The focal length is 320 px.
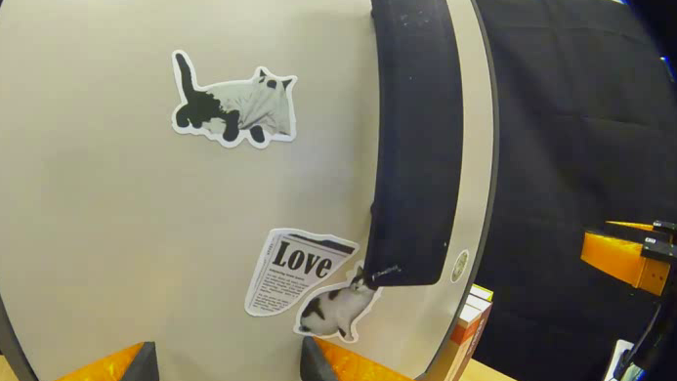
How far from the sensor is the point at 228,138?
12.9 centimetres

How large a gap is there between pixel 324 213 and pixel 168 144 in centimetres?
9.0

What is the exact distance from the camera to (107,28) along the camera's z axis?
0.088 metres

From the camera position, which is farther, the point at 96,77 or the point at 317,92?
the point at 317,92

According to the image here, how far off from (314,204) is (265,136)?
0.048 m

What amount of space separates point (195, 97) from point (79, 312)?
0.421 ft

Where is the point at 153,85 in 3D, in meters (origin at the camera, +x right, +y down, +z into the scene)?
(-0.072, -0.051, 0.105)

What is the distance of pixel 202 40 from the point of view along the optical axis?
0.114 m

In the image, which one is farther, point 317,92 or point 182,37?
point 317,92

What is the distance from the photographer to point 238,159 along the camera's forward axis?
0.441 ft

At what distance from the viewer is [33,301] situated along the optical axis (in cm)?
8.2

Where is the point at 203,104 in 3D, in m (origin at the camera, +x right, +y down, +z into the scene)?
(-0.055, -0.043, 0.120)

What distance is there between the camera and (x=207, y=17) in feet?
0.370

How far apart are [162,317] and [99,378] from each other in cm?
5.2

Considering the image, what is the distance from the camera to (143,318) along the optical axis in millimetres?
118

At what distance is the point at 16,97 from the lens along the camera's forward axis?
0.069m

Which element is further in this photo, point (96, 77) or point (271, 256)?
point (271, 256)

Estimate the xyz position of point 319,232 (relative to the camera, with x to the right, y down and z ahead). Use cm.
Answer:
(-1.0, 2.6, 16.9)

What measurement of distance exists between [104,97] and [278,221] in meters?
0.105

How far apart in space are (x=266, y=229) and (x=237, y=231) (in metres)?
0.015

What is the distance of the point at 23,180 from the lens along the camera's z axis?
7.7 centimetres
